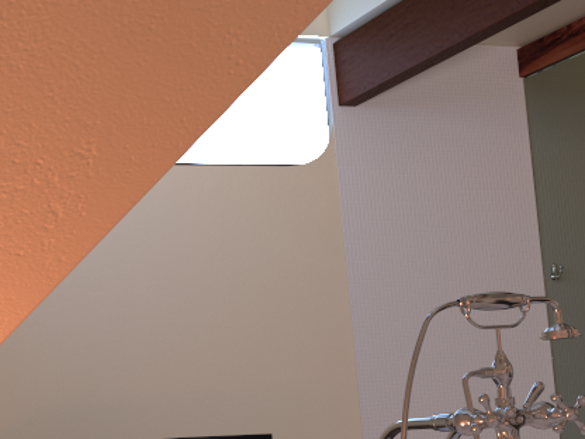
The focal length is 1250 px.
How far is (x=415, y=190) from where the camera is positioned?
5910 millimetres

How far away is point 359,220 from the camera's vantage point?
573cm

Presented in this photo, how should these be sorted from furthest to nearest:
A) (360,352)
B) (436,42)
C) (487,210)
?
(487,210)
(360,352)
(436,42)

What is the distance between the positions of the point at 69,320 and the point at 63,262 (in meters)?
3.90

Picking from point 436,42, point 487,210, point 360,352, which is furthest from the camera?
point 487,210

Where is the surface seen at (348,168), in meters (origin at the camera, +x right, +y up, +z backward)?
(0.24, 0.23, -5.77)

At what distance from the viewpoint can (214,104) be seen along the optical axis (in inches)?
42.6

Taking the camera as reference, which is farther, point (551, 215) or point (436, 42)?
point (551, 215)

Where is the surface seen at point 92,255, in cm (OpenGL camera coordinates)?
(-82, -14, -512)

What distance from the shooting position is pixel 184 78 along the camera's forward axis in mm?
1047

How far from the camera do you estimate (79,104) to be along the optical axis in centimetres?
103

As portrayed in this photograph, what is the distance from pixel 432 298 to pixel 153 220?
1393 millimetres

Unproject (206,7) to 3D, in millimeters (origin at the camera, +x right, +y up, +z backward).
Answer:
(-68, 163, -995)

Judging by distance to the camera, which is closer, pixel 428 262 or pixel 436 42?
pixel 436 42

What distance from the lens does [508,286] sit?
238 inches

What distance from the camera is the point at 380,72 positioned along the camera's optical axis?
5.51m

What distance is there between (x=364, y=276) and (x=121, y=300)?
117 cm

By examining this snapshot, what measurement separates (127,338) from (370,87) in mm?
1525

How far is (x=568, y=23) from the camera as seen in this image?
606 centimetres

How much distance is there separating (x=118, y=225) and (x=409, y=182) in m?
1.46

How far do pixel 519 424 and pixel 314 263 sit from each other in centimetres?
346

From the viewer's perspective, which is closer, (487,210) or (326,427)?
(326,427)

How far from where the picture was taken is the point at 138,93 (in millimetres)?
1042
